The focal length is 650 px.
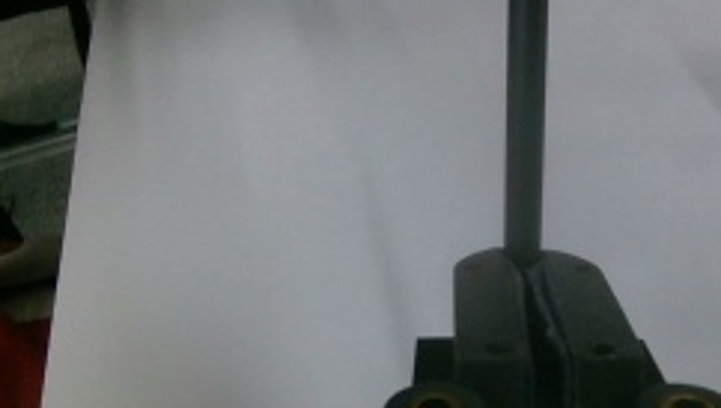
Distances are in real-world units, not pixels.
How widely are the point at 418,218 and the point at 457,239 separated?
18mm

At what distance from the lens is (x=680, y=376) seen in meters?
0.182

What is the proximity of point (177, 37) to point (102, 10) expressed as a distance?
5.9 centimetres

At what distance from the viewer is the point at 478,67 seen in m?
0.291

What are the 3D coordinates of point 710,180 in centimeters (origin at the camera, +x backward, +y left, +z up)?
(-22.5, -13.0, 1.0)

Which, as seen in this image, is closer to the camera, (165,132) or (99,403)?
(99,403)

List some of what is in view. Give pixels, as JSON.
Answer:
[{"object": "stick", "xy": [522, 72]}]

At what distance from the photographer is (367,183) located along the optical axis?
10.32 inches

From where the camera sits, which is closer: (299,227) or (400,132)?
(299,227)

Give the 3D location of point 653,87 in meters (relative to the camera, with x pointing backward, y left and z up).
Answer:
(-0.261, -0.123, 0.049)

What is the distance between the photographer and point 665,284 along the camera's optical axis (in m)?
0.203

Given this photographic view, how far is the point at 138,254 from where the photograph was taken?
10.43 inches

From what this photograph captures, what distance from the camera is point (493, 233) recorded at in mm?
234

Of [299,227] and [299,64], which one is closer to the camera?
[299,227]

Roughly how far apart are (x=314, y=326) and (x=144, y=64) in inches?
7.27

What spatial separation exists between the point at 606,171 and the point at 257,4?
0.682 ft

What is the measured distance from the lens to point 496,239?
0.760 feet

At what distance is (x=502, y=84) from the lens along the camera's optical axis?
0.922ft
